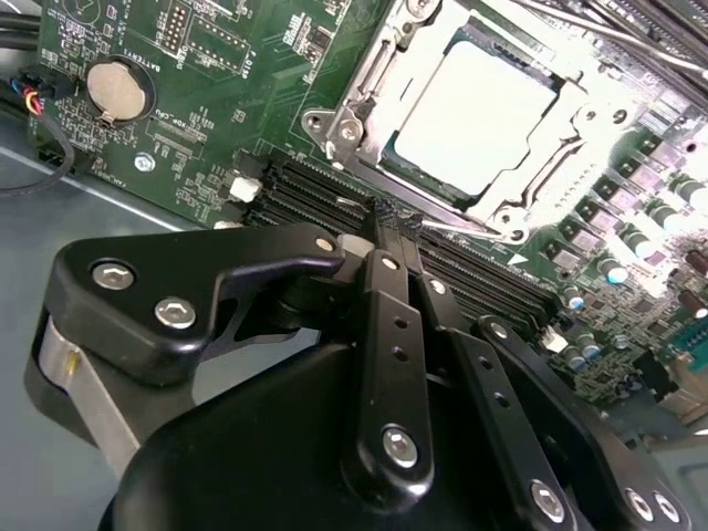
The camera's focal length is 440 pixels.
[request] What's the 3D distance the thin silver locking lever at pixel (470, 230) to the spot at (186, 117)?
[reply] About 5 inches.
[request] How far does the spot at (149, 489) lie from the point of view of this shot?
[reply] Depth: 2 inches.
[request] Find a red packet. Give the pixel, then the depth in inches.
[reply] I can't spot any red packet.
